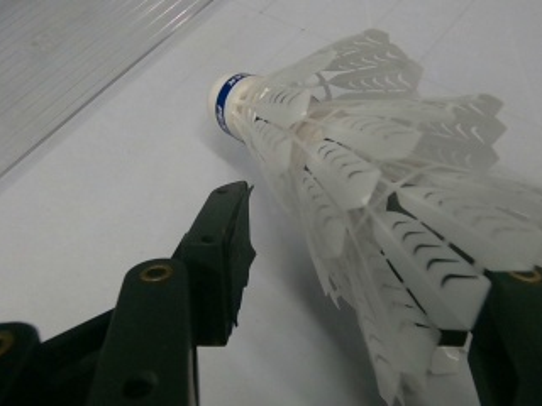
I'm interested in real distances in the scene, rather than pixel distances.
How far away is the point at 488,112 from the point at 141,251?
5.54 inches

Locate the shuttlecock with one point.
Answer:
(371, 193)

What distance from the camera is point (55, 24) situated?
0.235m

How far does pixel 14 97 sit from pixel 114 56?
0.196 feet

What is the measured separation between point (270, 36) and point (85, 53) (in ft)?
0.356

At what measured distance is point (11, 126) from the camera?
198mm

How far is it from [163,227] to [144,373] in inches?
3.95

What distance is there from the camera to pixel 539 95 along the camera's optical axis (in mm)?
136

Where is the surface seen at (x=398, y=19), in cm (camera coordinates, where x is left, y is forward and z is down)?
(-6.1, 17.3, -8.8)

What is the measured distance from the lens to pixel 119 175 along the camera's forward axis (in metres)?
0.166

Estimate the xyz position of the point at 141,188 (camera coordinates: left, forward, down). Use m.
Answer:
(0.055, 0.160, -0.006)

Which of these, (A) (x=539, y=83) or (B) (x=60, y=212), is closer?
(A) (x=539, y=83)

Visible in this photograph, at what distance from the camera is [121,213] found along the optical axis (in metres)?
0.156

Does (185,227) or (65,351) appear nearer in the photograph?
(65,351)

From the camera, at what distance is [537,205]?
0.369ft

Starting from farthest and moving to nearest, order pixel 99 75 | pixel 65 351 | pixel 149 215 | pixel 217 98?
pixel 99 75 > pixel 149 215 > pixel 217 98 > pixel 65 351

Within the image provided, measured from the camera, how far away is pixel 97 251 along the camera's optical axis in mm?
150

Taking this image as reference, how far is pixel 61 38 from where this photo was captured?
227 millimetres
